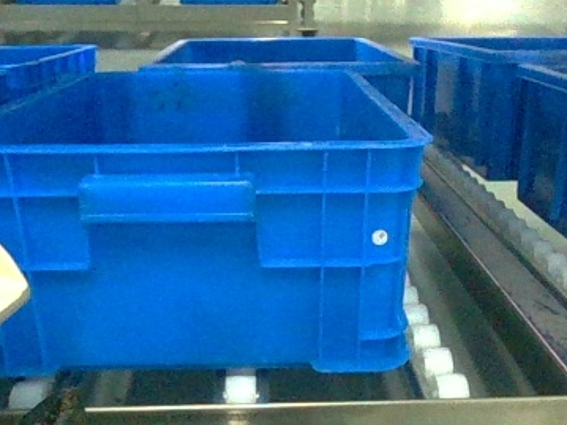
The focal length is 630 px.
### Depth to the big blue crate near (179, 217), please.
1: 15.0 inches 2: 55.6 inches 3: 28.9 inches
1

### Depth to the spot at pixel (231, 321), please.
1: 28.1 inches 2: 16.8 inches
2

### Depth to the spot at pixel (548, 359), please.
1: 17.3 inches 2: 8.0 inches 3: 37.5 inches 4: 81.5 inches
1

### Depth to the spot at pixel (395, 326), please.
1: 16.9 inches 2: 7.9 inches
1

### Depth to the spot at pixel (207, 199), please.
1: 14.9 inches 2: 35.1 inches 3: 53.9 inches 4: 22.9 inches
1

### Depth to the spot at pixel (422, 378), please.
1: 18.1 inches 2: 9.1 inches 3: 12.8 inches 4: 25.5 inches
1

